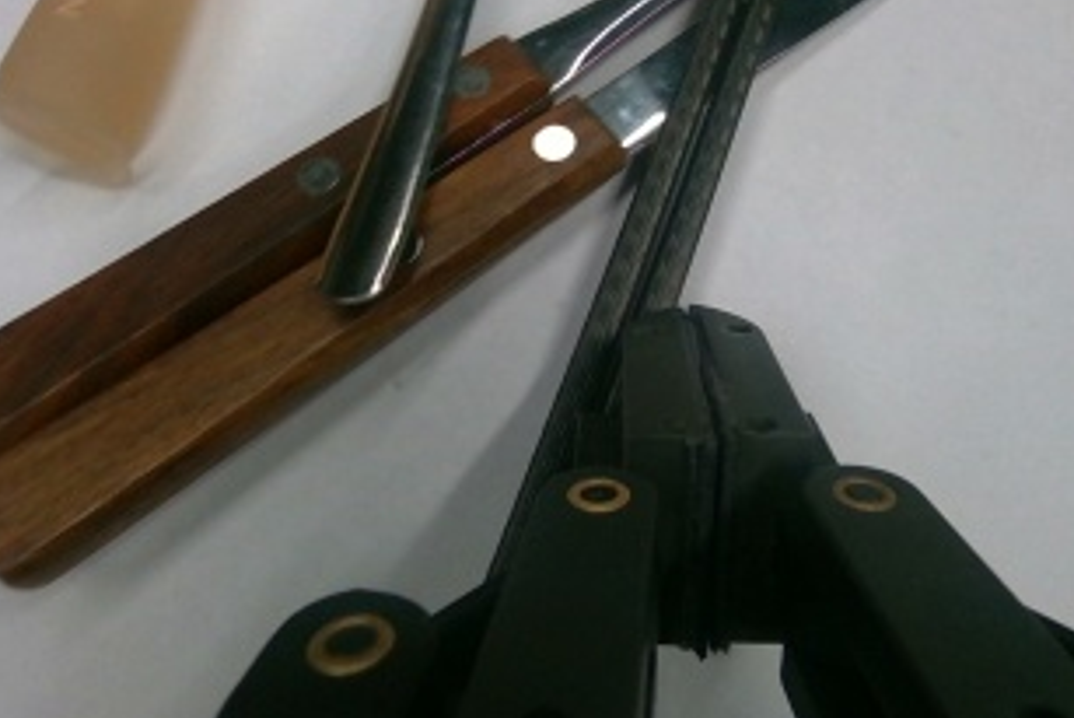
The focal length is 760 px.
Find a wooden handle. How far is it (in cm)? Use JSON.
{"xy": [57, 495], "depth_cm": 8.8}
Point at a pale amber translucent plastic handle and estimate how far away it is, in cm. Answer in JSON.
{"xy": [68, 113], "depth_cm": 10.4}
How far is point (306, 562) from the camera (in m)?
0.102
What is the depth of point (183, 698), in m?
0.095
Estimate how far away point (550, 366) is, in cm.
11.3
